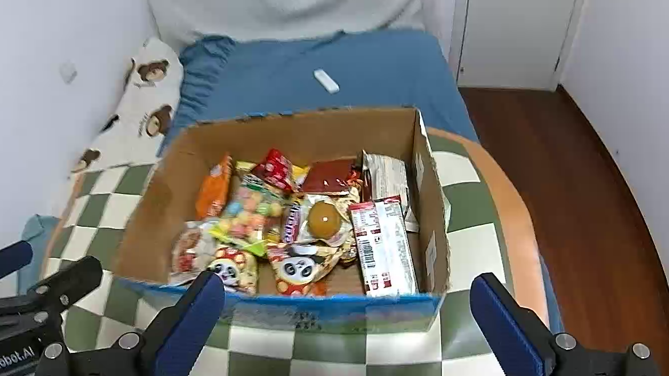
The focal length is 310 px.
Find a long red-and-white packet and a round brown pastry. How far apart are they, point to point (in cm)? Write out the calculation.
Long red-and-white packet: at (386, 248), depth ≈ 30.9 cm
Round brown pastry: at (324, 219), depth ≈ 31.8 cm
Gap in the image plane ≈ 6.9 cm
Depth gap = 31.8 - 30.9 = 0.9 cm
Total distance = sqrt(gap in the image plane^2 + depth gap^2) = sqrt(6.9^2 + 0.9^2) = 7.0 cm
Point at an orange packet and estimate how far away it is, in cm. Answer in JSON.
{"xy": [215, 188], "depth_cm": 38.0}
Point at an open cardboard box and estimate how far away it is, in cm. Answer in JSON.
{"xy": [298, 121], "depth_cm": 38.8}
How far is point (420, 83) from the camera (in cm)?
109.3
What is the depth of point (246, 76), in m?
1.23
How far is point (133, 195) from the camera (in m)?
0.44
